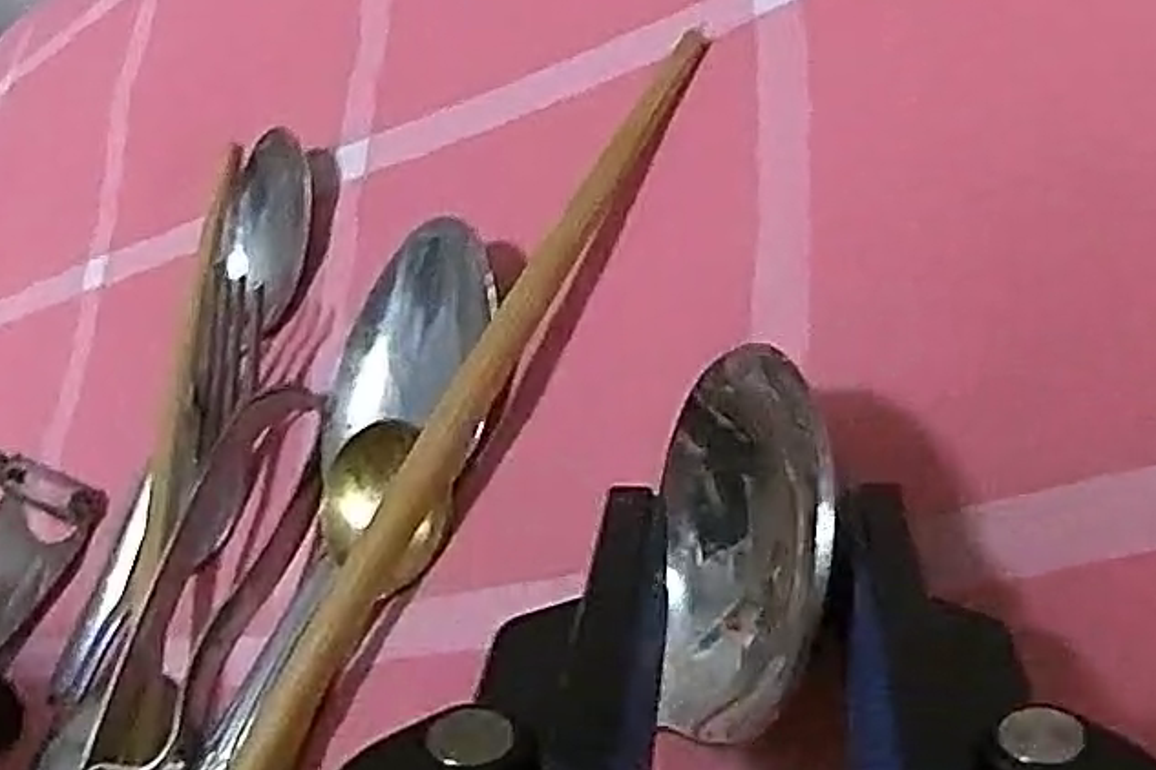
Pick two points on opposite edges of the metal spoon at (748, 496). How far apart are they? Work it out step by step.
Physical span ≈ 4.4 cm
Endpoints: (747, 740), (750, 346)
Span in pixels = √((750 - 747)² + (740 - 346)²) = 394 px
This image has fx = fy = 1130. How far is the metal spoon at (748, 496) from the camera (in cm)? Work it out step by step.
Distance from the camera = focal length · physical span / span in pixels = 1130 · 4.4 / 394 = 12.6 cm
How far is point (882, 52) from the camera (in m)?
0.171
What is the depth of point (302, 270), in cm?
22.0
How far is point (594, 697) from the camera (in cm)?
8.7
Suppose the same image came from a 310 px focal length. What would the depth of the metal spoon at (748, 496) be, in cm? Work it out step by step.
Distance from the camera = focal length · physical span / span in pixels = 310 · 4.4 / 394 = 3.5 cm
